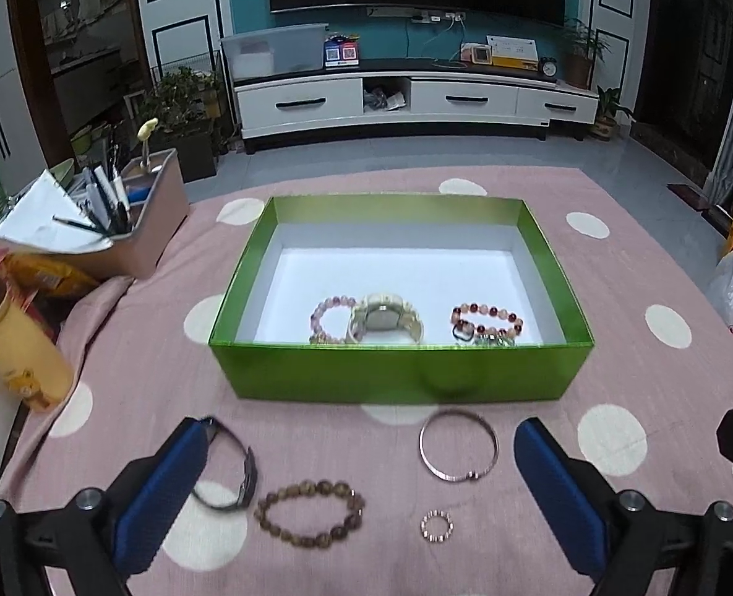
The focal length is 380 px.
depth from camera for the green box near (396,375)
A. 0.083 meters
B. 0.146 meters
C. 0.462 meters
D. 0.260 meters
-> D.
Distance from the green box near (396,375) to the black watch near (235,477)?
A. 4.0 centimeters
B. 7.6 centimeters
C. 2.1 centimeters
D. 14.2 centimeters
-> D.
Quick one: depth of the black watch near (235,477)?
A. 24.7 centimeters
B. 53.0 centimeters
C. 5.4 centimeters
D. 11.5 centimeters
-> A.
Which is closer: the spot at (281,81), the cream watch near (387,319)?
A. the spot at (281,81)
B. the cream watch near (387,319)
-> B.
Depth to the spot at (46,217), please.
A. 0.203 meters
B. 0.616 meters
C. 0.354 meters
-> C.
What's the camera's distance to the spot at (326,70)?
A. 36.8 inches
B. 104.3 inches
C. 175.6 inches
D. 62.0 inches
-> D.
